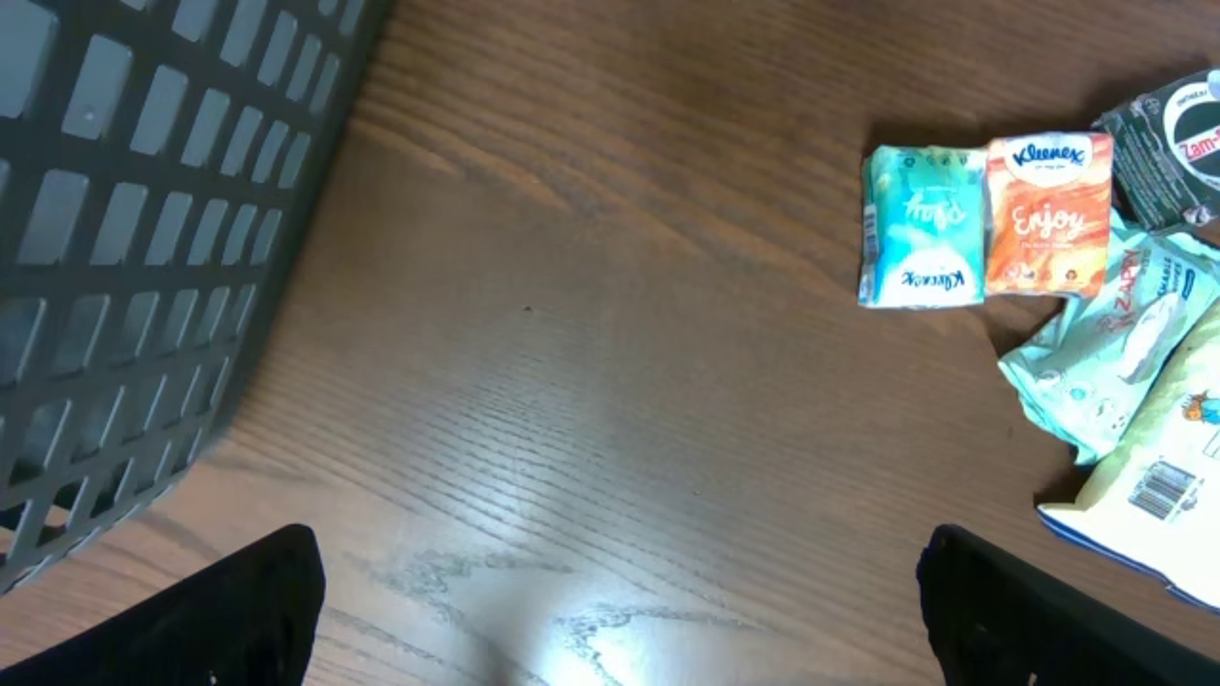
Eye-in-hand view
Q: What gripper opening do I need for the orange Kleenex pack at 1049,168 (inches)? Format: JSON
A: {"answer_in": 1.9}
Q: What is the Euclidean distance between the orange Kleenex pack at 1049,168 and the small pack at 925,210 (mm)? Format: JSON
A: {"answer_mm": 58}
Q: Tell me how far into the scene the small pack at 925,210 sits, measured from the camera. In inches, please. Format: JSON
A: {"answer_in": 11.1}
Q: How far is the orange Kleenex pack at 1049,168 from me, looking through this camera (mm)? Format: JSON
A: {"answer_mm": 279}
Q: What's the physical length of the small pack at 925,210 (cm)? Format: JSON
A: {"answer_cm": 7.3}
